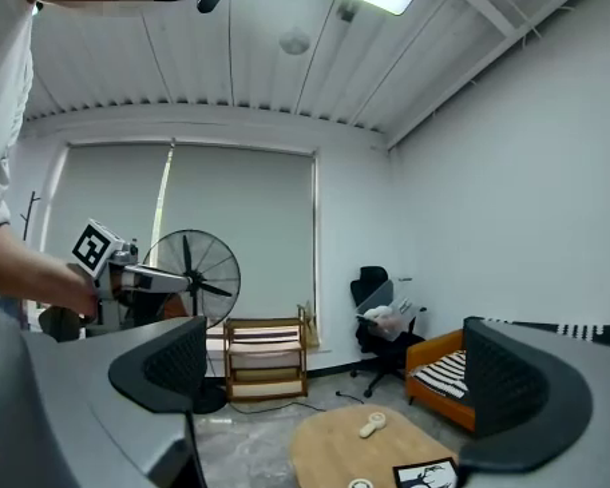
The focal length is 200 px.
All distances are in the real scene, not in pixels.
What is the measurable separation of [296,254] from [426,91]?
88.96 inches

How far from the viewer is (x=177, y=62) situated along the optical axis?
1.282 meters

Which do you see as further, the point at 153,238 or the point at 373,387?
the point at 153,238

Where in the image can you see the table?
[332, 460]

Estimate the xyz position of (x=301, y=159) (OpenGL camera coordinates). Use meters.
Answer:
(-0.055, 1.044, -2.376)

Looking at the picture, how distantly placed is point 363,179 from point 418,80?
4.137 feet

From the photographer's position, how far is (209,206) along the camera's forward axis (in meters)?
2.071

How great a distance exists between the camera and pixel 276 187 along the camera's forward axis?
2253mm

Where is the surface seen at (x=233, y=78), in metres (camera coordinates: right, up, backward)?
(-0.740, 1.578, -1.555)

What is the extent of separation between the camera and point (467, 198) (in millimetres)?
1415

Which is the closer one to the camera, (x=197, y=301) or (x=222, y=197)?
(x=197, y=301)

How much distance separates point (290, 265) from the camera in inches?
85.17

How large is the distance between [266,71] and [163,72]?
3.424 feet

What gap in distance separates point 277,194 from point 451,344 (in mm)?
2228

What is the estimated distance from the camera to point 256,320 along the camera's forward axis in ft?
5.883

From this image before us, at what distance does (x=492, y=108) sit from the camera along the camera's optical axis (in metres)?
1.028

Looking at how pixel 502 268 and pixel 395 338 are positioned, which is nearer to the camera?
pixel 502 268

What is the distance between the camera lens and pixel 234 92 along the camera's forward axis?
1.752 m
